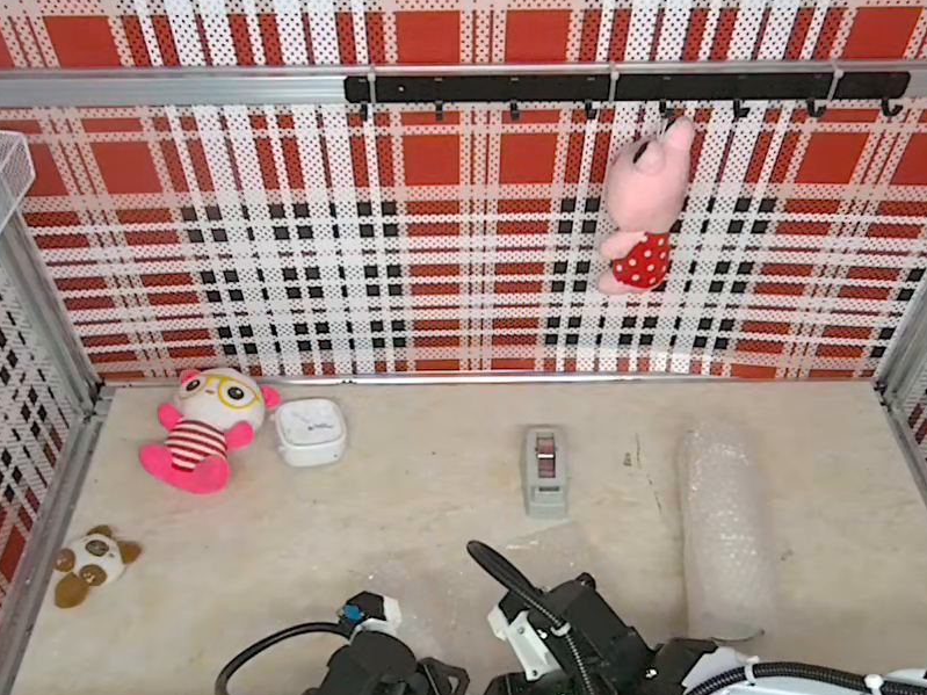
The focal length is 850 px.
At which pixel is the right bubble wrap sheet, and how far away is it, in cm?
(729, 567), 93.6 cm
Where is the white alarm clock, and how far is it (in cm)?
(312, 428), 114.1 cm
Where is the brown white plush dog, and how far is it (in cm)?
(96, 558), 101.1 cm
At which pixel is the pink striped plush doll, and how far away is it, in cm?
(215, 412), 111.8 cm
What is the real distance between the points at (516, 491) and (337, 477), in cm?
24.0
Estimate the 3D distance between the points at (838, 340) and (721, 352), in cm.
16.2
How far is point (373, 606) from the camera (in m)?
0.824
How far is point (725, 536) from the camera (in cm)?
96.4
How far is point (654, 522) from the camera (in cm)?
109.8
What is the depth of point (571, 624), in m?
0.687
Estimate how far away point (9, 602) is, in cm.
106.8
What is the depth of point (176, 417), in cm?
111.3
